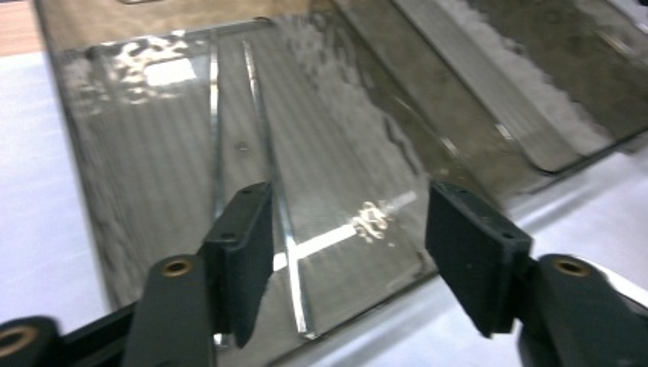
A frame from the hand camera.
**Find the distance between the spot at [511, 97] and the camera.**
30.3 cm

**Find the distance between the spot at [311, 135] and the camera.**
24.1 cm

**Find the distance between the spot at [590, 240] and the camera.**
24.2 cm

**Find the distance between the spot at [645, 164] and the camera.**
29.4 cm

